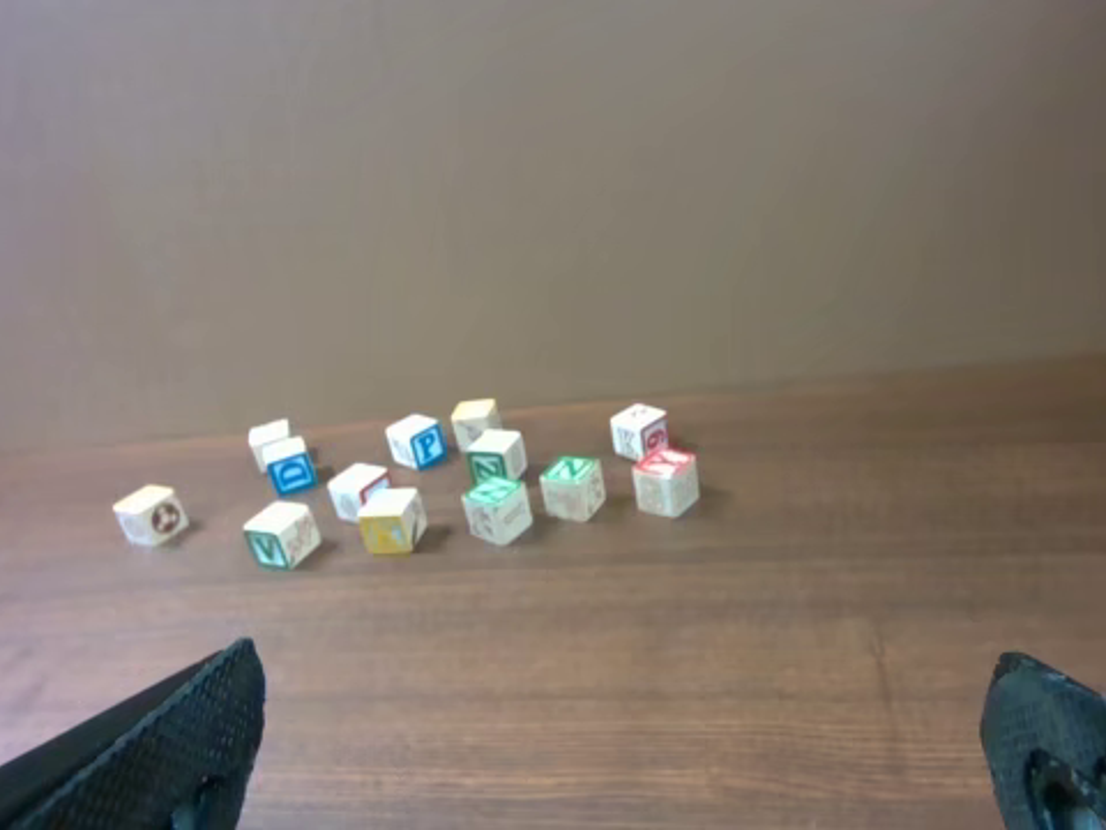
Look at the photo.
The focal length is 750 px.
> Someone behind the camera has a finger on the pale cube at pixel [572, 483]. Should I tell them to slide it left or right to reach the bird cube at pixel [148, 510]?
left
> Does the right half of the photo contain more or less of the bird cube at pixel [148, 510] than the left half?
less
